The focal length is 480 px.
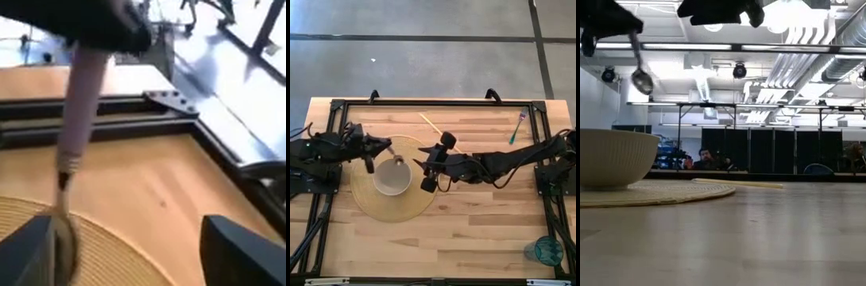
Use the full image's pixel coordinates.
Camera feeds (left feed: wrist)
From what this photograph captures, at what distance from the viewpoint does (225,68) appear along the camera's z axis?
286.1 cm

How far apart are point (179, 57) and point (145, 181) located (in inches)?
92.67

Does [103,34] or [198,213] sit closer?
[103,34]

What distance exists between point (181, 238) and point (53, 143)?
17.9cm

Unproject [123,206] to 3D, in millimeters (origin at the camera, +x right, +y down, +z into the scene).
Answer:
(-20, 64, 483)

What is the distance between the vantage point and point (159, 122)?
0.609 m

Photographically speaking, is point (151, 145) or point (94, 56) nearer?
point (94, 56)

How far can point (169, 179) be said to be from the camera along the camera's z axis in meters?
0.541

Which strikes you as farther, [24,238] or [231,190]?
[231,190]

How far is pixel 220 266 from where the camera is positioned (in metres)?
0.096

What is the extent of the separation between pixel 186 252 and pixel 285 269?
0.384 m

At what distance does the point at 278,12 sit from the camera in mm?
3006

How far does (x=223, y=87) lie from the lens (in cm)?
264.8

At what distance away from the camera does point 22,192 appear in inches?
18.21

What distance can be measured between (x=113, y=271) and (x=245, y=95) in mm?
2325

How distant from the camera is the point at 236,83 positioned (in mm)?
2741

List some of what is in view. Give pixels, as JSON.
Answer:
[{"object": "spoon", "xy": [79, 121]}]

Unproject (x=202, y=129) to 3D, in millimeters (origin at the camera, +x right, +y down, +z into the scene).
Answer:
(75, -16, 627)
